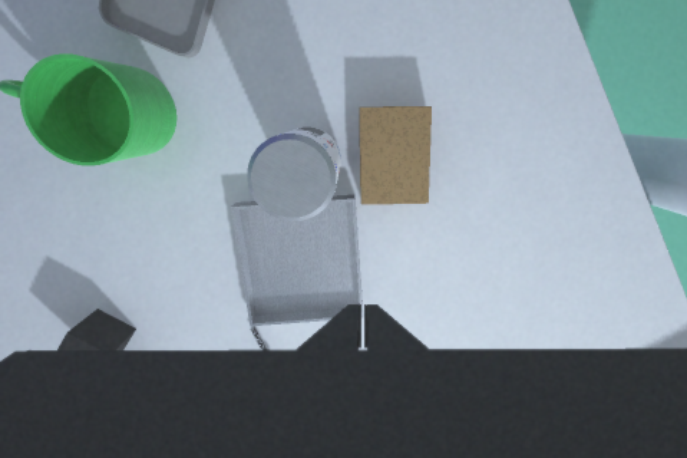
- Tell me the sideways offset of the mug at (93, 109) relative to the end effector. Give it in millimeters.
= left: 265
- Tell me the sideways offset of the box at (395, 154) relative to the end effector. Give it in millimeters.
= right: 32
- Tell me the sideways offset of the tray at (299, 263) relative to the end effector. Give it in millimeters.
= left: 73
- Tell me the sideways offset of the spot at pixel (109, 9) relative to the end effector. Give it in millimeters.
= left: 234
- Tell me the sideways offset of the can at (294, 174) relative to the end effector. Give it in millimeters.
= left: 50
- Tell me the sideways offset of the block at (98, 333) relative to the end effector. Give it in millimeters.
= left: 287
